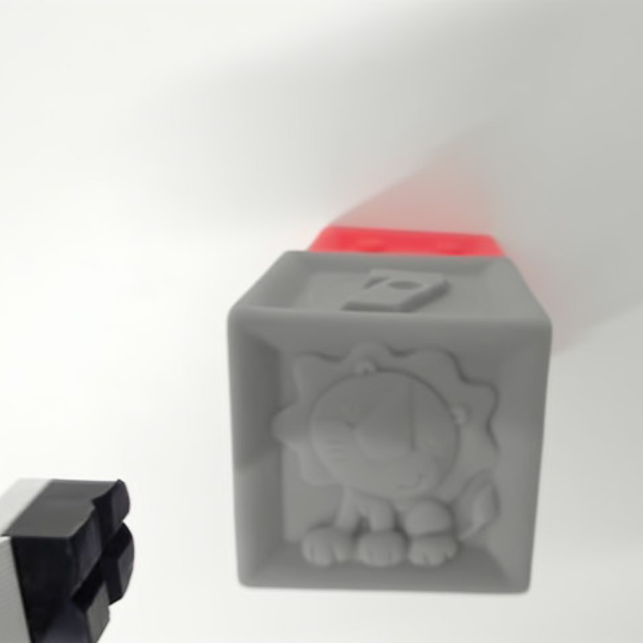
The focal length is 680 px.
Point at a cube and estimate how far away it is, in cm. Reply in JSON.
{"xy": [390, 371], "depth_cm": 11.7}
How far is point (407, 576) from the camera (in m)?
0.13
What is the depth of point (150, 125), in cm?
20.7
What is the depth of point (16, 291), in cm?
22.1
